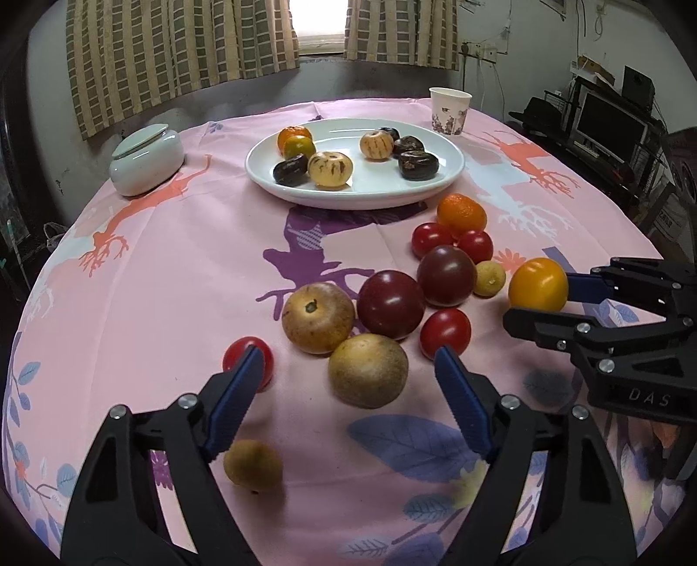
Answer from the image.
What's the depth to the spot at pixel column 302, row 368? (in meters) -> Seen from the camera, the spot at pixel column 302, row 368 lies at a depth of 0.147 meters.
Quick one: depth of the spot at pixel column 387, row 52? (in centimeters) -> Looking through the camera, the spot at pixel column 387, row 52 is about 68.2 centimeters away.
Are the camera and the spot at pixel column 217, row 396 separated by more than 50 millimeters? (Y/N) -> Y.
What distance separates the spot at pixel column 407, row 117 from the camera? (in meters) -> The spot at pixel column 407, row 117 lies at roughly 0.446 meters from the camera.
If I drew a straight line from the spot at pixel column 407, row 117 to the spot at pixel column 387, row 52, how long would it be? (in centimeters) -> The distance separating the spot at pixel column 407, row 117 and the spot at pixel column 387, row 52 is roughly 52.3 centimeters.
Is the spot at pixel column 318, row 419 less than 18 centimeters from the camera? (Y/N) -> Y.
